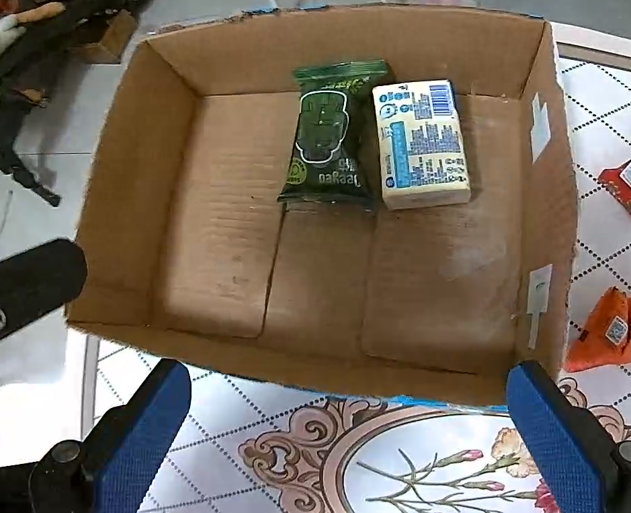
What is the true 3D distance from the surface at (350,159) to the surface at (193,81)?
approx 19.6 centimetres

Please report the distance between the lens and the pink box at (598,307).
I can't see the pink box here.

